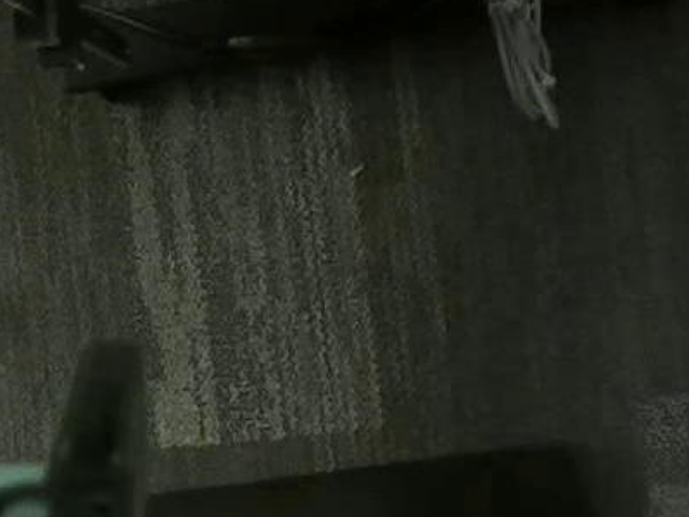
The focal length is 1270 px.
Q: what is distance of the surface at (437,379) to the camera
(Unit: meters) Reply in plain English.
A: From the look of it, the surface at (437,379) is 1.28 m from the camera.
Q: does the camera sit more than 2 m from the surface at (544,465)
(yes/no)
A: No.
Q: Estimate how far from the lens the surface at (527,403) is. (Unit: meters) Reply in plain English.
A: Relative to the camera, the surface at (527,403) sits at a depth of 1.27 m.
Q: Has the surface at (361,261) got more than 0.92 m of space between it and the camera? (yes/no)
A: Yes.
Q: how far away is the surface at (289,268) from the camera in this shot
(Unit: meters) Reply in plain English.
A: The distance from the camera to the surface at (289,268) comes out to 1.30 m.
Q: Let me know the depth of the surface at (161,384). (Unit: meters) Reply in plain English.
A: From the look of it, the surface at (161,384) is 1.32 m from the camera.
